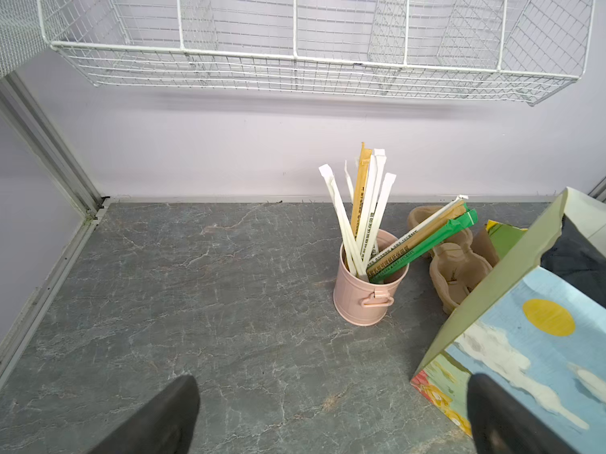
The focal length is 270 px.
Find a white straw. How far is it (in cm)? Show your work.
Position in the image: (390, 176)
Edges: (365, 264), (391, 173)
Apparent span = sqrt((391 - 365)^2 + (264 - 173)^2) = 95 px
Actual span: about 12.7 cm
Depth = focal length * actual span / apparent span = 270 * 12.7 / 95 = 36.1 cm
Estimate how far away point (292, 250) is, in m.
0.51
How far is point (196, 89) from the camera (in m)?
0.45
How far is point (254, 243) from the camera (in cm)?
51.3
